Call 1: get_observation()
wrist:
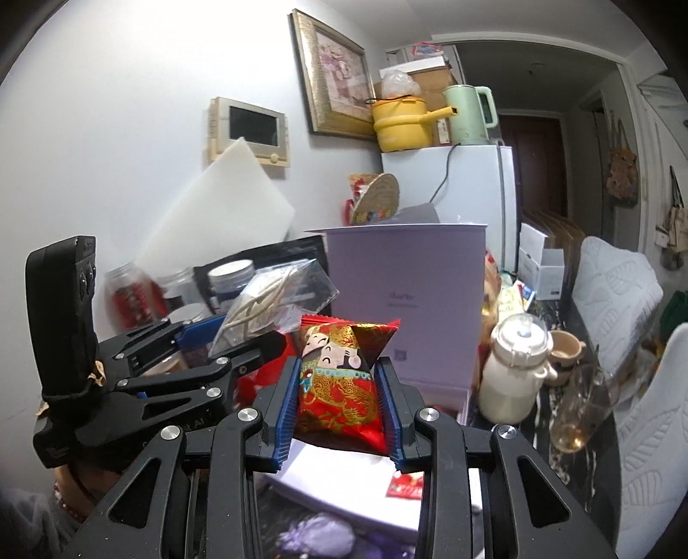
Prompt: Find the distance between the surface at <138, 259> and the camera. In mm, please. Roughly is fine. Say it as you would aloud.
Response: three hundred forty-two millimetres

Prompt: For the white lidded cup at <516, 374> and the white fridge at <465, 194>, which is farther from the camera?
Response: the white fridge

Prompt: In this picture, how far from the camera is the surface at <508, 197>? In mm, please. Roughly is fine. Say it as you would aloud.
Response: seven hundred forty-four millimetres

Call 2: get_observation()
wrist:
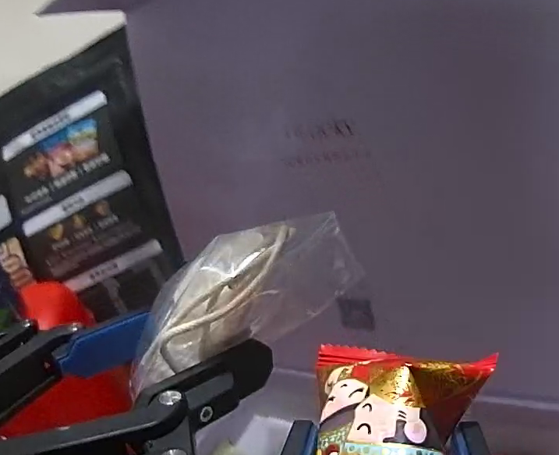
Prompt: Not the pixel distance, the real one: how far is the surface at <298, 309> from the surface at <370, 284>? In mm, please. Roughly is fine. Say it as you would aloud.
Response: sixty-five millimetres

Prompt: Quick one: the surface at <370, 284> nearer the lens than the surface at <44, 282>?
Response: yep

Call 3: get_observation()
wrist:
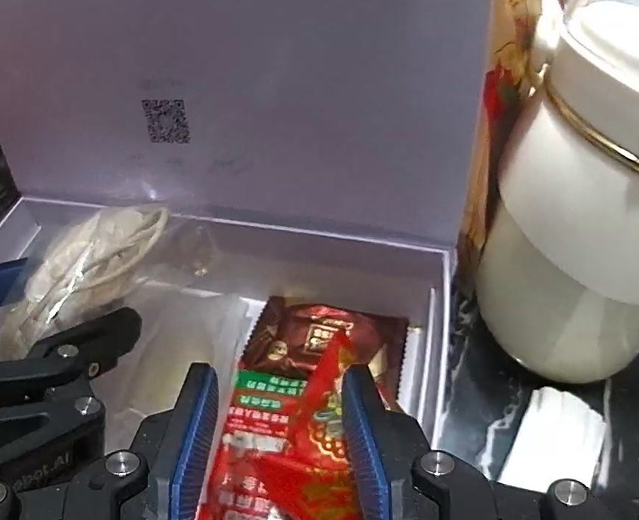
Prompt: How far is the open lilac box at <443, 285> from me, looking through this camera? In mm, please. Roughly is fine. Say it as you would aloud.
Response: one hundred fifty-nine millimetres

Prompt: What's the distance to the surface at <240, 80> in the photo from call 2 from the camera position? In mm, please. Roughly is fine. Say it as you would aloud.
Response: two hundred ten millimetres

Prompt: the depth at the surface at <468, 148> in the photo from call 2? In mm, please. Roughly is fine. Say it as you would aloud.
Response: one hundred sixty-five millimetres

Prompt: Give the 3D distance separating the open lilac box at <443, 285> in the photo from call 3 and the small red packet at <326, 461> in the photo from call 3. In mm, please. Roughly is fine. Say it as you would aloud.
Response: seventy-three millimetres

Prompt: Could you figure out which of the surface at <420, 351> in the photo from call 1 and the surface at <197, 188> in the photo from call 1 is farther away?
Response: the surface at <197, 188> in the photo from call 1

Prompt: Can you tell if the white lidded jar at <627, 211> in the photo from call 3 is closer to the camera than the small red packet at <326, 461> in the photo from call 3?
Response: yep

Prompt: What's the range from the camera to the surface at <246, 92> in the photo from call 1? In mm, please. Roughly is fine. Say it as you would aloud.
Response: four hundred seventy-seven millimetres

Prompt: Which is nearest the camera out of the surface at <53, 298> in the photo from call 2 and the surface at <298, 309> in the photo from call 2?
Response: the surface at <298, 309> in the photo from call 2

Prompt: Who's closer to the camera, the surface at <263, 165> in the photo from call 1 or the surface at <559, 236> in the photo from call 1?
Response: the surface at <263, 165> in the photo from call 1

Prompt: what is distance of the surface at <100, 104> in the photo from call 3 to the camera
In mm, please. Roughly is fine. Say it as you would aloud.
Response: one hundred fifty-seven millimetres

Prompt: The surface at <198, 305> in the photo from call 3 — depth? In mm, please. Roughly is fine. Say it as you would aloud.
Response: two hundred seventeen millimetres

